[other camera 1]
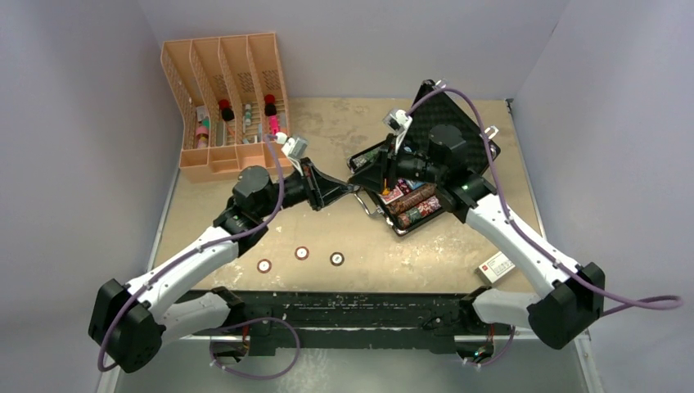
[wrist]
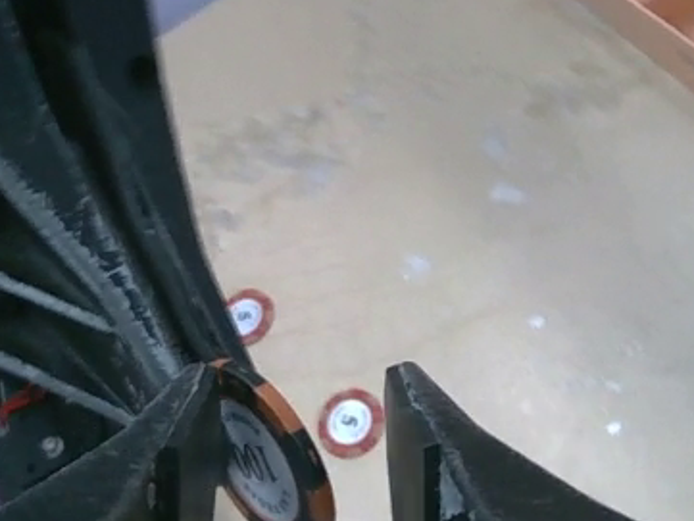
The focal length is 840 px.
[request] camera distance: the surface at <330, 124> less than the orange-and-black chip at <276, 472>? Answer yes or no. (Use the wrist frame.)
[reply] no
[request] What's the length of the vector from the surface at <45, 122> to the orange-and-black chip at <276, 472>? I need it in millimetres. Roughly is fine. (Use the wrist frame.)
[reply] That's roughly 79 millimeters.
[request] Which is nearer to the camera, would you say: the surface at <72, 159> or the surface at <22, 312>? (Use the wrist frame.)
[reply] It's the surface at <72, 159>.
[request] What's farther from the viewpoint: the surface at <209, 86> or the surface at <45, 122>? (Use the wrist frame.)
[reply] The surface at <209, 86> is further.
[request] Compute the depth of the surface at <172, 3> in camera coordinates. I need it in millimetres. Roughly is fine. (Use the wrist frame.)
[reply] That's 734 millimeters.
